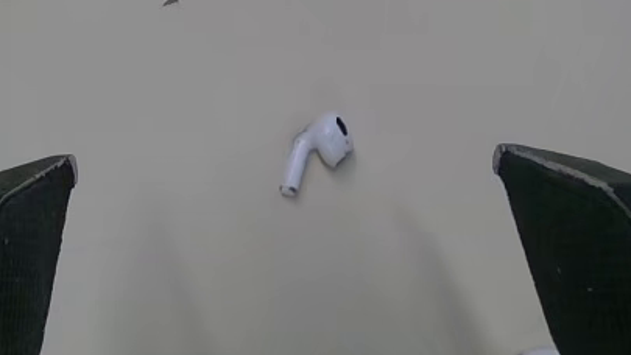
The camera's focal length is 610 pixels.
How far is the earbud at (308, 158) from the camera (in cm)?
19.6
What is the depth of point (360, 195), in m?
0.186
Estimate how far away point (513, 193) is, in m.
0.100
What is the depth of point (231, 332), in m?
0.165
